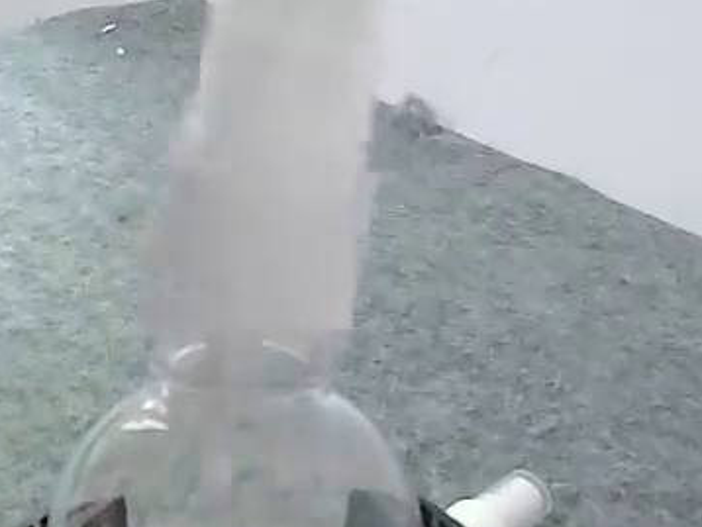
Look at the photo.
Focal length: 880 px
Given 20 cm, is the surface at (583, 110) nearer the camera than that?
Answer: no
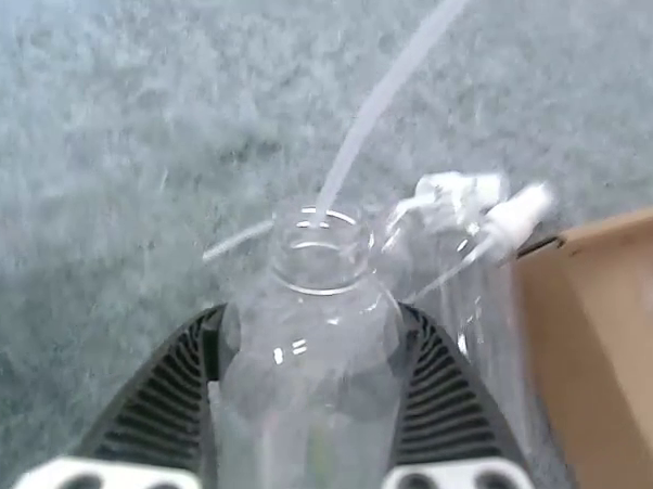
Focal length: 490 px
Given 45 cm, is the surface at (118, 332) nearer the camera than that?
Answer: yes
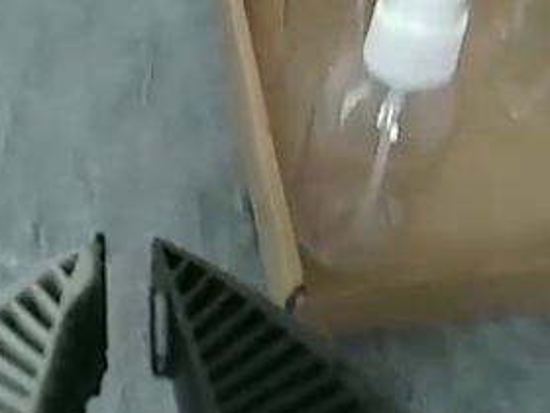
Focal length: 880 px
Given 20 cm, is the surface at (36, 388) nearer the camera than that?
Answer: yes
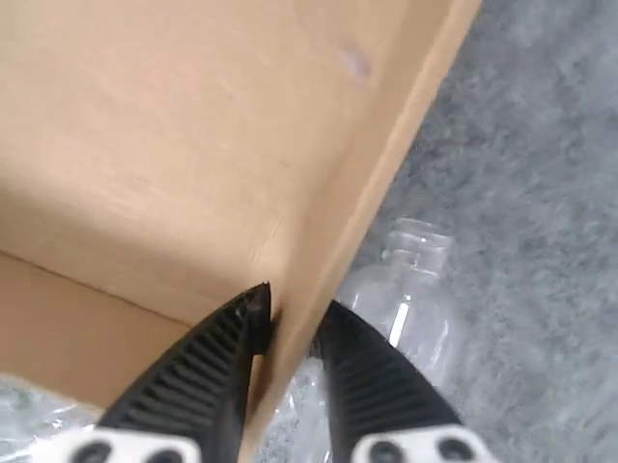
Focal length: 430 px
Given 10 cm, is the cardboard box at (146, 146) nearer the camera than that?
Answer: no
